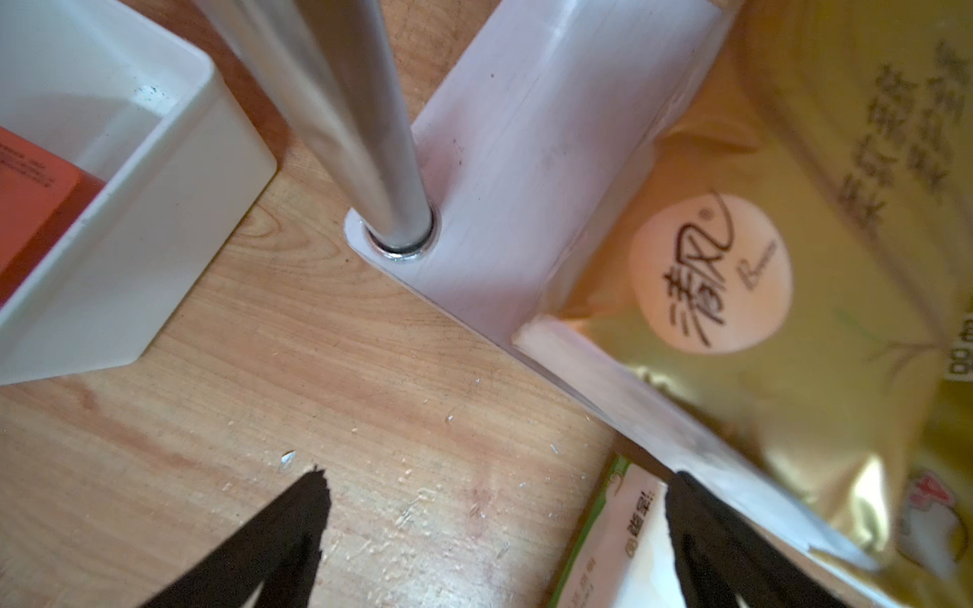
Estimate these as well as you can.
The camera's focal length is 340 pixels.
Q1. How much must you move, and which ways, to put your fingers on the white box near x=113, y=93?
[a] 21 centimetres to the right; 10 centimetres up; 16 centimetres forward [b] 21 centimetres to the left; 10 centimetres down; 16 centimetres forward [c] 21 centimetres to the left; 10 centimetres up; 16 centimetres forward [d] 21 centimetres to the right; 10 centimetres down; 16 centimetres forward
A1. c

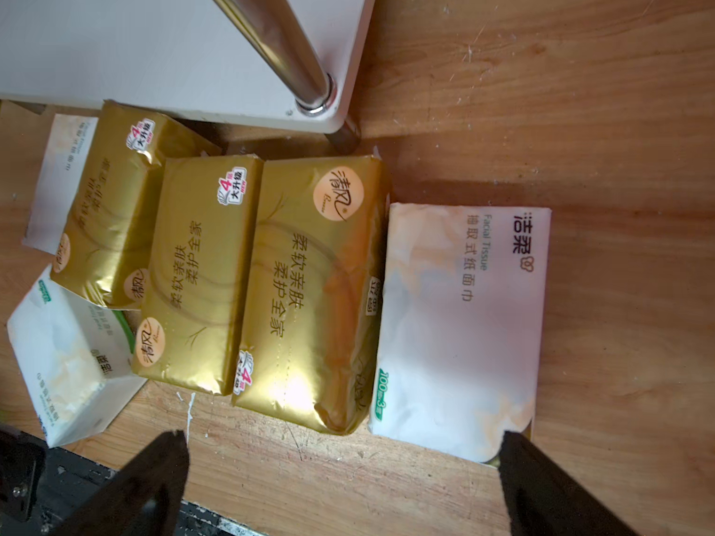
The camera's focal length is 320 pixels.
Q2. How much must you move, and which ways, to put your fingers on the white tissue box near x=467, y=256?
[a] 7 centimetres to the right; 2 centimetres up; 10 centimetres forward [b] 7 centimetres to the left; 2 centimetres up; 10 centimetres forward
A2. a

